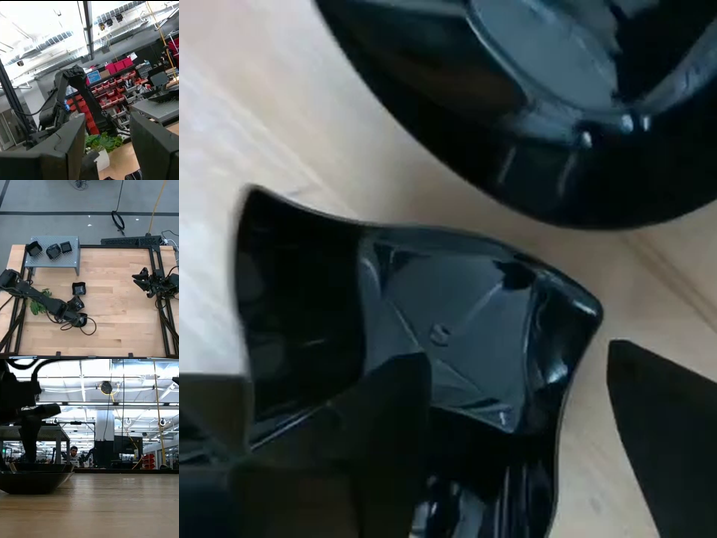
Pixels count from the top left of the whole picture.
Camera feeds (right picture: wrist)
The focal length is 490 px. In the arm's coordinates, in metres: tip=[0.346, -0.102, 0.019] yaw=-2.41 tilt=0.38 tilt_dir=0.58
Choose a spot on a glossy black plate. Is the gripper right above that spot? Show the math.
Glossy black plate: at (435, 337)
Spot straight below the gripper: (537, 326)
Error right in the image ≈ -0.027 m
Error up in the image ≈ -0.005 m
Image right, in the arm's axes = (cos(yaw), sin(yaw)) = (cos(-2.41), sin(-2.41)) = (-0.744, -0.668)
Image up, in the arm's axes = (-sin(yaw), cos(yaw)) = (0.668, -0.744)
Move = error right · image right + error up · image up = -0.027 · (-0.744, -0.668) + (-0.005) · (0.668, -0.744) = (0.017, 0.022) m
Goal = tip + move = (0.346, -0.102) + (0.017, 0.022) = (0.363, -0.080) m
Distance to move = √(0.017² + 0.022²) = 0.028 m
Lined up (within 0.02 m)? 0.028 ≥ 0.02, so no
